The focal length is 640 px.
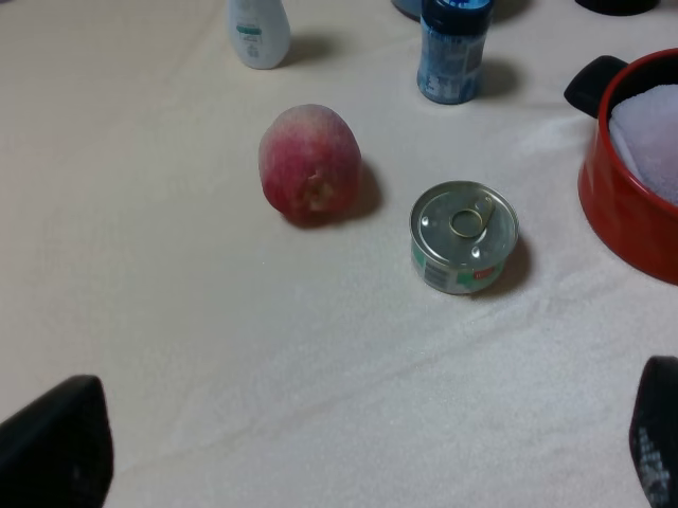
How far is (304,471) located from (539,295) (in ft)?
0.60

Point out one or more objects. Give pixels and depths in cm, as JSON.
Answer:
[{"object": "pot", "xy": [626, 202], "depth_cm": 39.0}, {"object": "towel", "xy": [653, 133], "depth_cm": 38.1}]

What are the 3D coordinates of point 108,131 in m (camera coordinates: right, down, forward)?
(-0.180, -0.094, 0.510)

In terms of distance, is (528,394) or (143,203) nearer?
(528,394)

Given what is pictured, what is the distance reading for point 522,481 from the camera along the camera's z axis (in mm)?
353

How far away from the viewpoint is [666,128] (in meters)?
0.38

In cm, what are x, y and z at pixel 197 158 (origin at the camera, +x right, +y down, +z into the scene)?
(-10.7, -7.0, 49.0)

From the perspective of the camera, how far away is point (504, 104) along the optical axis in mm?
503

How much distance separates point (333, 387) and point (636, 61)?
0.926 feet

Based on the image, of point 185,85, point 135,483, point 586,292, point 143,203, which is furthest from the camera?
point 185,85

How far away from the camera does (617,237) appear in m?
0.42

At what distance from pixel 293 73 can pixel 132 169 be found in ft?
0.50

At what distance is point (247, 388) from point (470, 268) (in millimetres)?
153

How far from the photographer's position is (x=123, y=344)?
41.0 centimetres

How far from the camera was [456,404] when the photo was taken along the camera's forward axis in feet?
1.24

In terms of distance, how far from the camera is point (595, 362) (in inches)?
15.24

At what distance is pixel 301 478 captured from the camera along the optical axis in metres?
0.36

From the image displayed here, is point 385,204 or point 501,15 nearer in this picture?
point 385,204
